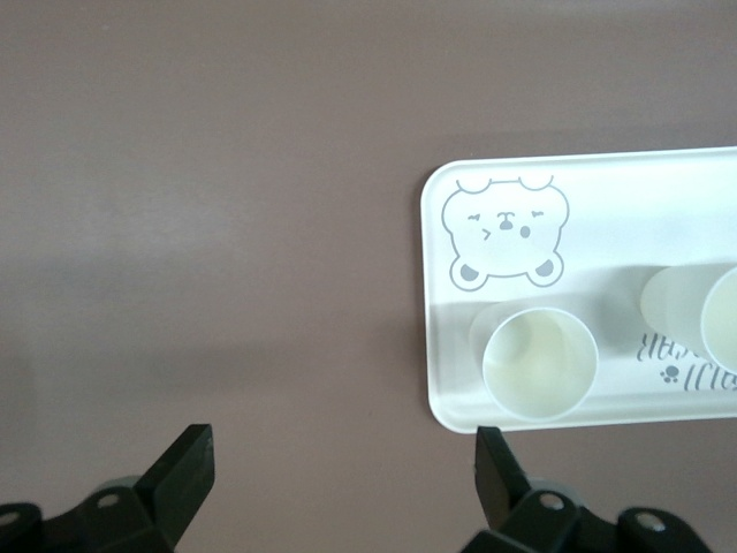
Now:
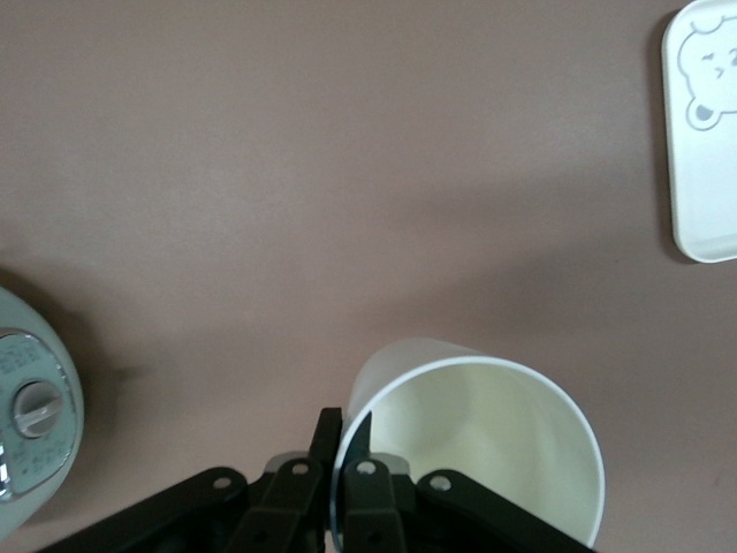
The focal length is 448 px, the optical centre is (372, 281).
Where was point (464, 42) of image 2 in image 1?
[219, 168]
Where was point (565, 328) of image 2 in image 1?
[310, 474]
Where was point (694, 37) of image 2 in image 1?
[460, 195]
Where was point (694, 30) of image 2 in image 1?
[460, 189]
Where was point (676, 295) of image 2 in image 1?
[433, 456]
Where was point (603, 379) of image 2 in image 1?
[349, 533]
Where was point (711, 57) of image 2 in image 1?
[477, 217]
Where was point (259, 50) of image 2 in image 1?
[7, 149]
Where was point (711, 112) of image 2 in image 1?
[476, 273]
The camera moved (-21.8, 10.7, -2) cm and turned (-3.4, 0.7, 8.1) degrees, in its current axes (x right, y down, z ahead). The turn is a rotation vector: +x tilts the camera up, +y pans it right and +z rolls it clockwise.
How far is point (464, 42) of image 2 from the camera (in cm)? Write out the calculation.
Same point in image 1: (219, 168)
Lens distortion: small
Corrected for the turn = (219, 168) rotated by (3.4, -0.7, -8.1) degrees = (194, 162)
Disparity in x = 194 − 464 = -270 px
Pixels from centre = 194 − 372 = -178 px
Depth = (focal length × move right − pixels from centre × move ahead) ÷ disparity = (448 × (-21.8) − (-178) × (-2)) ÷ (-270) = (-9766.4 − 356) ÷ (-270) = -10122.4 ÷ (-270) = 37.5 cm
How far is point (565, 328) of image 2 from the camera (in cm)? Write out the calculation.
Same point in image 1: (310, 474)
Lens distortion: small
Corrected for the turn = (310, 474) rotated by (3.4, -0.7, -8.1) degrees = (331, 451)
Disparity in x = 331 − 565 = -234 px
Pixels from centre = 331 − 372 = -41 px
Depth = (focal length × move right − pixels from centre × move ahead) ÷ disparity = (448 × (-21.8) − (-41) × (-2)) ÷ (-234) = (-9766.4 − 82) ÷ (-234) = -9848.4 ÷ (-234) = 42.1 cm
